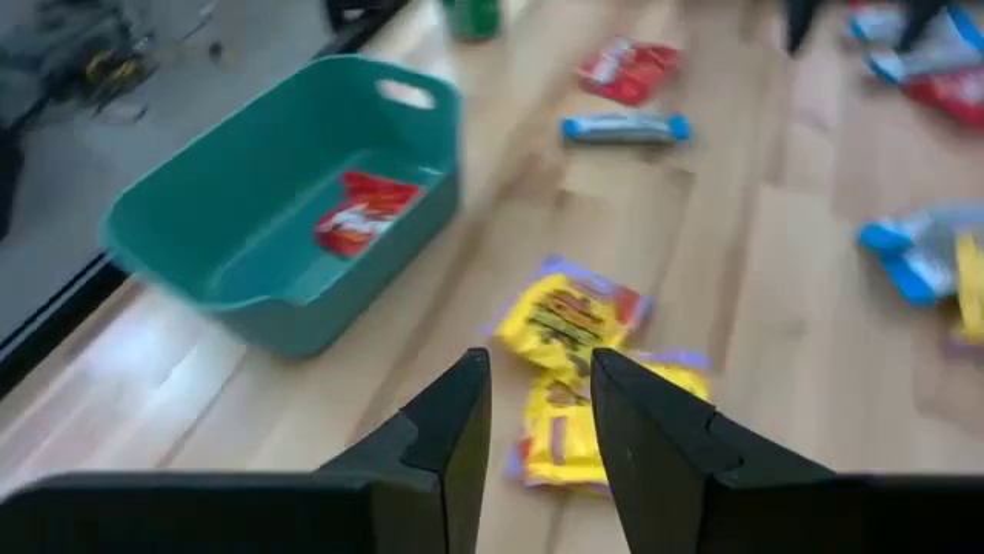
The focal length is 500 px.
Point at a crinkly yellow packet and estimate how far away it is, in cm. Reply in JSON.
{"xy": [575, 314], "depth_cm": 27.6}
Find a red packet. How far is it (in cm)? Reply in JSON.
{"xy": [623, 74], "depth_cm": 43.5}
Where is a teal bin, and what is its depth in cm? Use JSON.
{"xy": [209, 223], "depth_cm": 34.0}
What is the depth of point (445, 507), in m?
0.058
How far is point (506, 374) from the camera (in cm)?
28.3
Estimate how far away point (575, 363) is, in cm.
25.6
